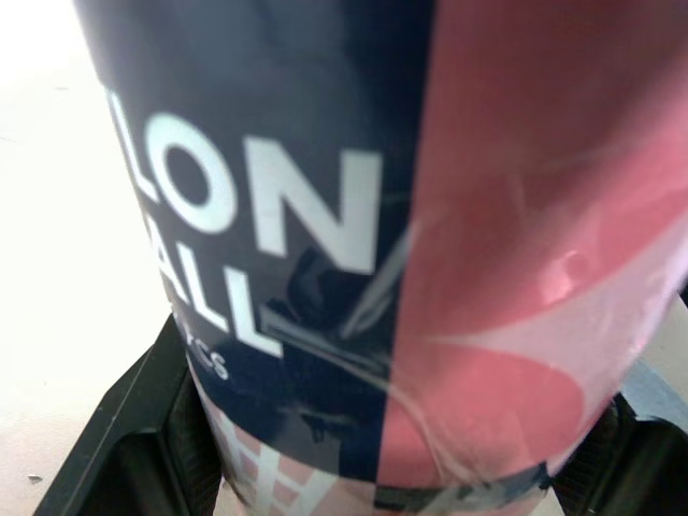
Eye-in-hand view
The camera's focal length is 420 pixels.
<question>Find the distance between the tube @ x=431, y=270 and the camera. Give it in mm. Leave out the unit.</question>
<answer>42</answer>
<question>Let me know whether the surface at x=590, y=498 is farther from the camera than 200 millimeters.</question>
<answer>no</answer>
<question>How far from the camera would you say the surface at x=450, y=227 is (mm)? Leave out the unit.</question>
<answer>39</answer>
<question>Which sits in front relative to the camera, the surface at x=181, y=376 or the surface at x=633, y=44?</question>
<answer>surface at x=633, y=44</answer>
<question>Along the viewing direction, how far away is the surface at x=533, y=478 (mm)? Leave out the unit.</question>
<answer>62</answer>
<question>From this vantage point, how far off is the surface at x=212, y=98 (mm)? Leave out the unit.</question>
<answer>38</answer>
